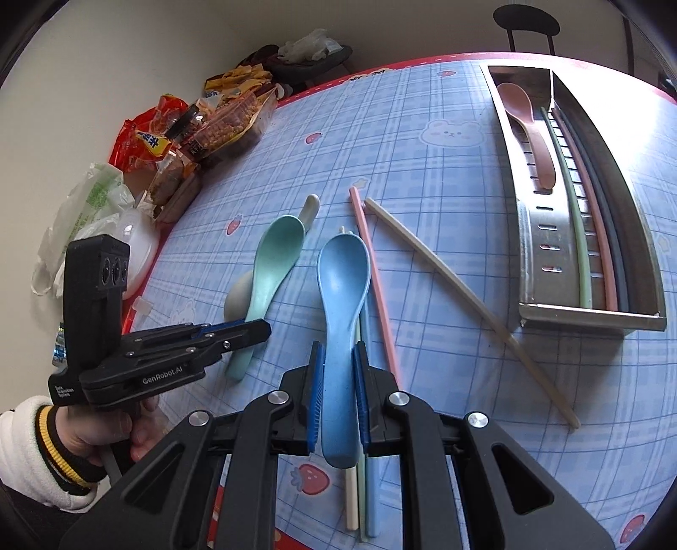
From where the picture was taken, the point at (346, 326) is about 12.4 cm away.
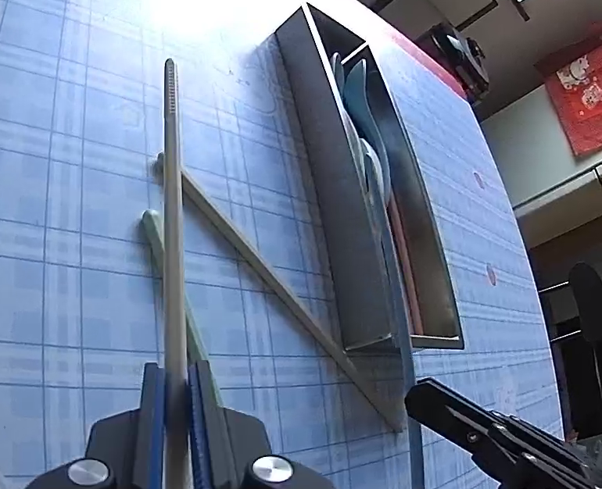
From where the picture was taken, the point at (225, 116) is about 29.3 cm away.
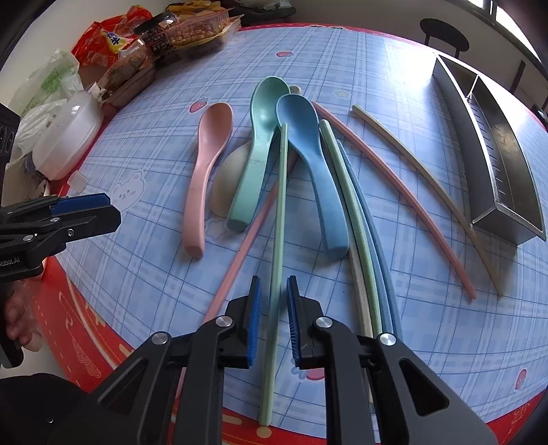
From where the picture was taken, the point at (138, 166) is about 20.5 cm away.
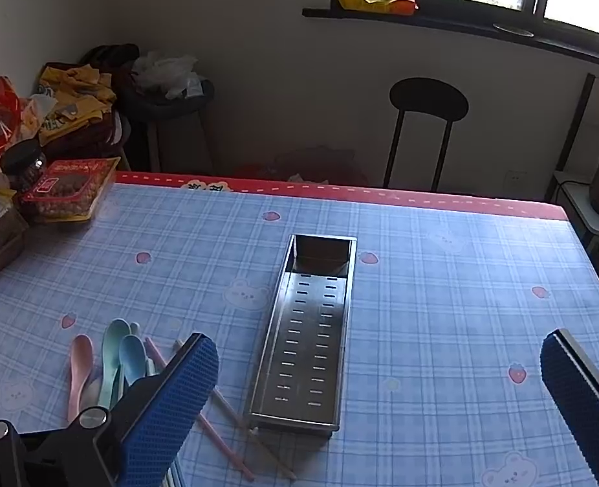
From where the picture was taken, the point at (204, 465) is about 37.1 cm away.
